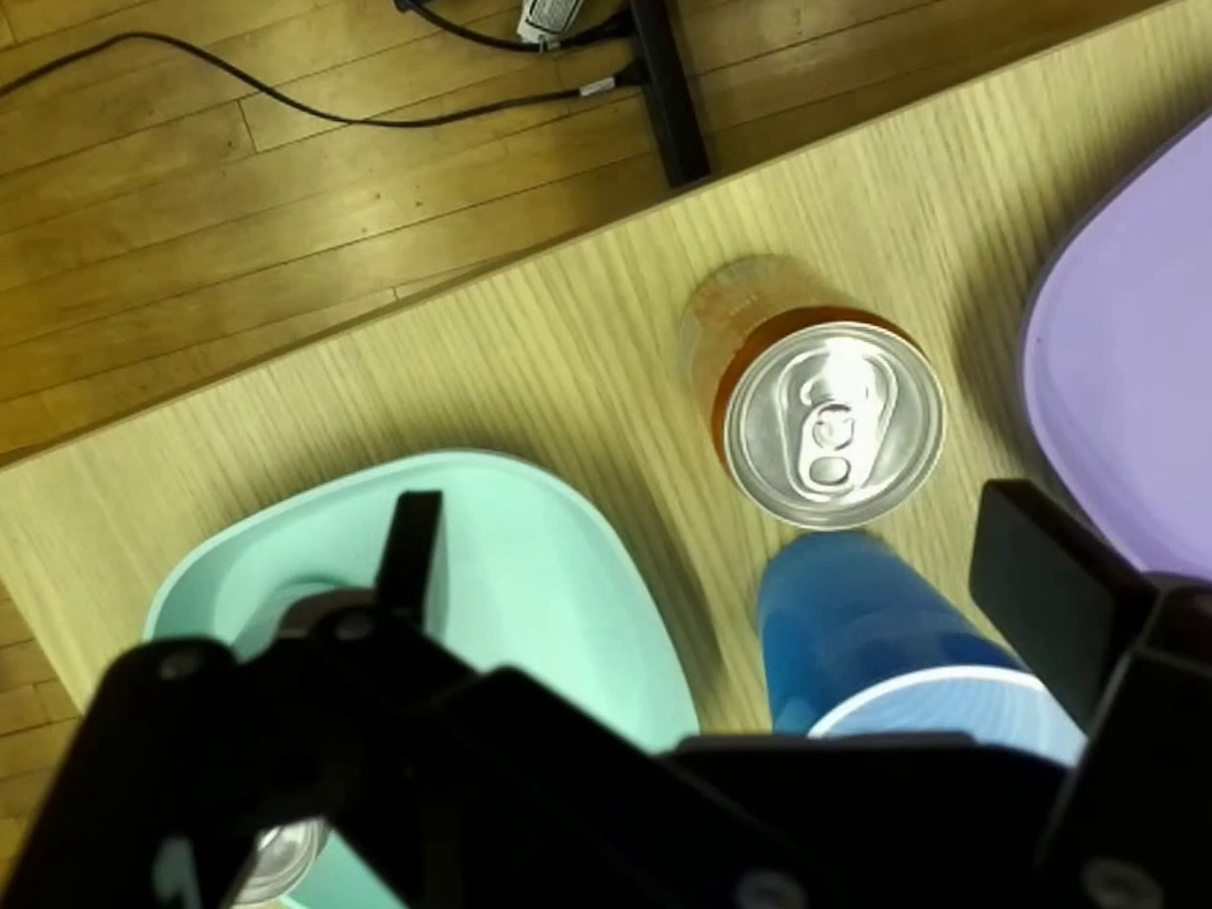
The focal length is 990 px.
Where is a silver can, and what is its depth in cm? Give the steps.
Position in the image: (836, 422)
Endpoints: (757, 502), (913, 346)
Size in pixels = sqrt((913 - 757)**2 + (502 - 346)**2) = 221 px
Actual size ~ 5.3 cm
Depth = focal length * actual size / size in pixels = 990 * 5.3 / 221 = 23.7 cm
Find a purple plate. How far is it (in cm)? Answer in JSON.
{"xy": [1201, 325], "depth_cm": 33.1}
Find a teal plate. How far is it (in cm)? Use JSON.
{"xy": [544, 608], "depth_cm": 37.4}
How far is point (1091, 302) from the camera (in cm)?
33.0
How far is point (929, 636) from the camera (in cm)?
26.9
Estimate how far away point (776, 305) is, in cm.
26.8
